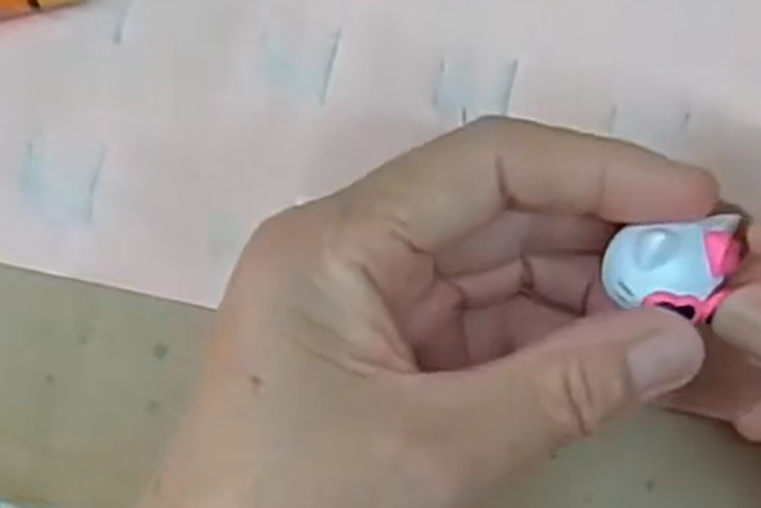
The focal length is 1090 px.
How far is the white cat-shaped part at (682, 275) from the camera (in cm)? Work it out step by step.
Edges: (601, 262), (741, 262)
True size: about 2.7 cm
Size in pixels = 741 - 601 = 140 px
Depth = focal length * true size / size in pixels = 1090 * 2.7 / 140 = 21.0 cm
